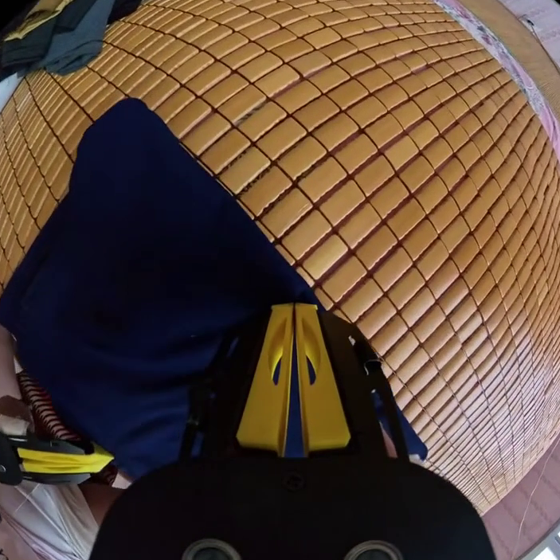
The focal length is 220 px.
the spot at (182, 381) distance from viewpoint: 16.2 cm
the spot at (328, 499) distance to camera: 3.4 cm
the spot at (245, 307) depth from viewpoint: 15.8 cm
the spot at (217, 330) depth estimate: 15.8 cm
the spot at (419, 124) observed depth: 14.8 cm
